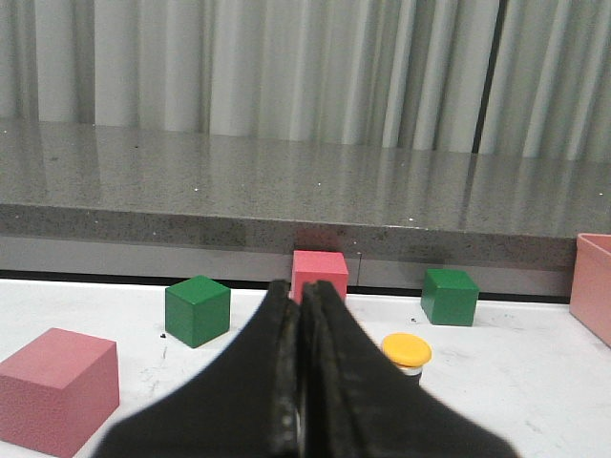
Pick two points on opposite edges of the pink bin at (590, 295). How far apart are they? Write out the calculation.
Actual size ≈ 11.4 cm
Edges: (590, 234), (590, 329)
Apparent size = 329 - 234 = 95 px
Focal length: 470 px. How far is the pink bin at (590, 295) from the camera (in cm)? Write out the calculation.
Depth = focal length * actual size / apparent size = 470 * 11.4 / 95 = 56.4 cm
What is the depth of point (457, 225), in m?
0.60
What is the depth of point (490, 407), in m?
0.41
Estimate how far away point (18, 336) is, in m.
0.46
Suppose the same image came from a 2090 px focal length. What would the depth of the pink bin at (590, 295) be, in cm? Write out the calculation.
Depth = focal length * actual size / apparent size = 2090 * 11.4 / 95 = 250.8 cm
